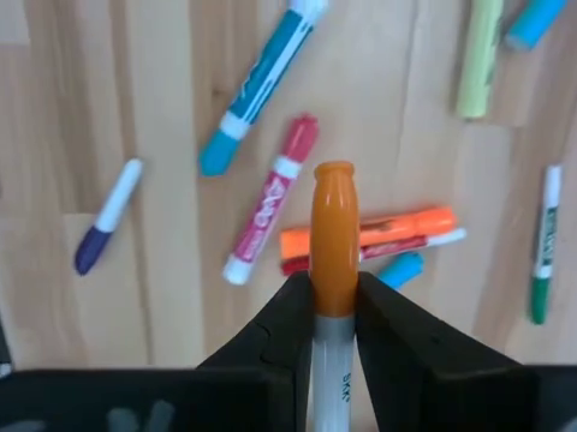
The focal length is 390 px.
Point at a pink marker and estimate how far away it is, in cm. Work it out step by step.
Location: (302, 136)
Opposite edges: (232, 283), (311, 116)
Size in pixels = √((311 − 232)² + (283 − 116)²) = 185 px
Physical size ≈ 12.2 cm
Distance = focal length × physical size ÷ size in pixels = 390 × 12.2 ÷ 185 = 25.7 cm
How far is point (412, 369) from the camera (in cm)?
6.4
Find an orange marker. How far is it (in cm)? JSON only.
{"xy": [430, 222], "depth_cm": 27.0}
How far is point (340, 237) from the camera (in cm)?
9.1
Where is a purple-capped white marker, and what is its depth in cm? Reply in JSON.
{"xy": [107, 220], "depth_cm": 24.7}
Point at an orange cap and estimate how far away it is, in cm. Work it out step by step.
Location: (334, 240)
Opposite edges: (334, 162), (334, 317)
Size in pixels = 317 − 162 = 155 px
Physical size ≈ 3.7 cm
Distance = focal length × physical size ÷ size in pixels = 390 × 3.7 ÷ 155 = 9.3 cm
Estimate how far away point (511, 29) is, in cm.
23.1
